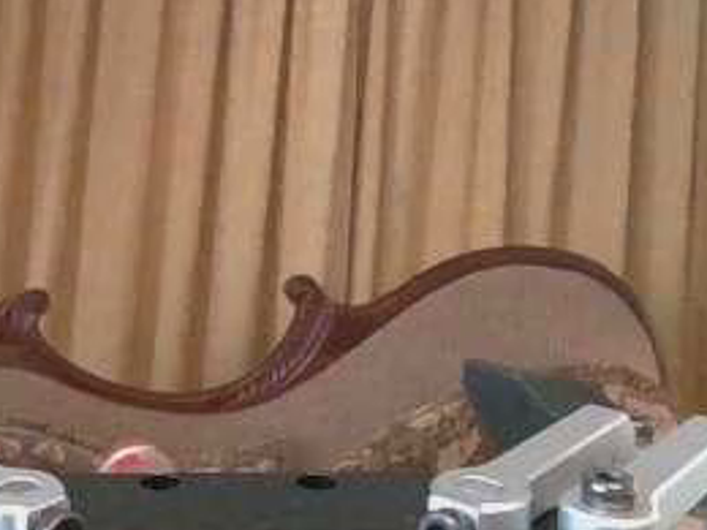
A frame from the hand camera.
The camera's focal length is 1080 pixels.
Does the gap between the lens and the spot at (x=58, y=392) exceed 1m?
=> Yes
Does the gap between the lens and the spot at (x=547, y=311) exceed 5m?
=> No
Does the gap between the lens and the spot at (x=126, y=400) exceed 1m?
=> Yes
Does the gap between the lens and the spot at (x=379, y=99) exceed 6.3m?
=> No
Does the gap between the lens and the spot at (x=314, y=452) exceed 0.9m?
=> Yes
